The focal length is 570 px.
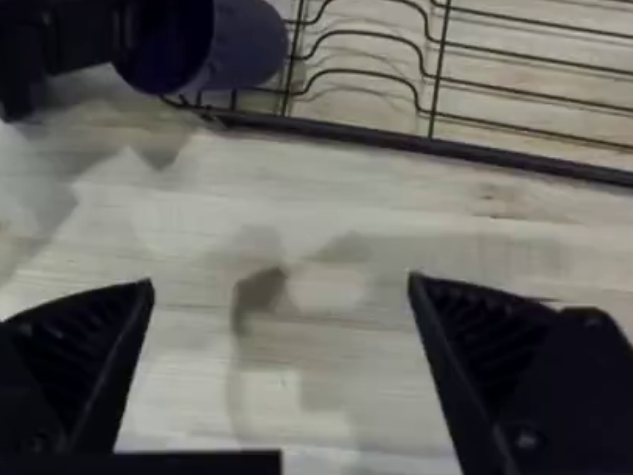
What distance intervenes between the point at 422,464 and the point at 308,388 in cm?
9.8

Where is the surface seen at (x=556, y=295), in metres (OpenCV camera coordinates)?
(0.176, 0.043, 0.435)

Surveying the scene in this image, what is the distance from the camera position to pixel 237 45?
0.306 metres

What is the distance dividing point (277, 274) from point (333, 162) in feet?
0.313

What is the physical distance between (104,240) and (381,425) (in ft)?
0.818

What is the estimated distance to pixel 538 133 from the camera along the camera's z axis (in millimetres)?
442

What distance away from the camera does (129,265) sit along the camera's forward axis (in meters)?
0.424

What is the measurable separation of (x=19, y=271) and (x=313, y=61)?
278 mm

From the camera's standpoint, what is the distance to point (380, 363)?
0.425 m

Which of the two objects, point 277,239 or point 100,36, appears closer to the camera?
point 100,36

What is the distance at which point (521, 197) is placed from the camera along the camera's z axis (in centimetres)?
43.9

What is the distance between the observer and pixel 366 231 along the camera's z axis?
1.419 feet

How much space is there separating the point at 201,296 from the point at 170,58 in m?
0.194

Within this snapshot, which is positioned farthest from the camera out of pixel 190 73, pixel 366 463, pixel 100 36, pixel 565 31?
pixel 565 31

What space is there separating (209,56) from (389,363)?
255 mm

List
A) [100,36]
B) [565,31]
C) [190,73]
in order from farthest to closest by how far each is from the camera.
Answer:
[565,31] → [190,73] → [100,36]

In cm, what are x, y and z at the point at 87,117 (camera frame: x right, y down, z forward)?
(-17.9, -9.4, 43.3)

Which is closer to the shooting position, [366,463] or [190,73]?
[190,73]

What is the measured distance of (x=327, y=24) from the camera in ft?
1.458

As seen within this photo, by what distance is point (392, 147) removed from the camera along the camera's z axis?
0.437 meters

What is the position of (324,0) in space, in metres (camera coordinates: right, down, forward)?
(0.005, -0.184, 0.445)

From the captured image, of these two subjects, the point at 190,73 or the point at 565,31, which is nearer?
the point at 190,73

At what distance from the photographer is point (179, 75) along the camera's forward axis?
28.7 cm
